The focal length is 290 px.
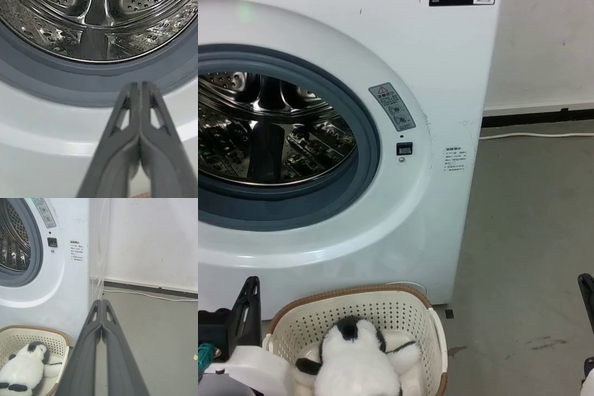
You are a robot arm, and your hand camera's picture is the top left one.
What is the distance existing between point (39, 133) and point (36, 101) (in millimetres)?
60

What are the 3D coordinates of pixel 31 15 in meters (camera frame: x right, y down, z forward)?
(-0.096, -0.117, 0.420)

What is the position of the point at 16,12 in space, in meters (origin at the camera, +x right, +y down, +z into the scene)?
(-0.115, -0.120, 0.415)

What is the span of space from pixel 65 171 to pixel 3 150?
9.4 centimetres

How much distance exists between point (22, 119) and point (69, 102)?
7.1 cm

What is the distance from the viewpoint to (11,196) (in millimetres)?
514

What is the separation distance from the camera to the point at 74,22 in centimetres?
42.9

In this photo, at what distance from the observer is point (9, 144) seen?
42.3 centimetres

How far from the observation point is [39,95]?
1.269 feet

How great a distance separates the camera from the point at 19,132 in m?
0.428

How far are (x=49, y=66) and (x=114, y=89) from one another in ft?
0.337

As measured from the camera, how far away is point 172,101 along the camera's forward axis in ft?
1.262

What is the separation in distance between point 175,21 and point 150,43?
2.05 inches

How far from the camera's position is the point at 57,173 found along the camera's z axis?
0.465 metres

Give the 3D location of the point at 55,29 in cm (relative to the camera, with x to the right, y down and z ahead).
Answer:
(-6.6, -10.2, 43.4)

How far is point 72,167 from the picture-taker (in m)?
0.456

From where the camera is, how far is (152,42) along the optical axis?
411mm

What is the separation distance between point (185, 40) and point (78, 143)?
211 millimetres
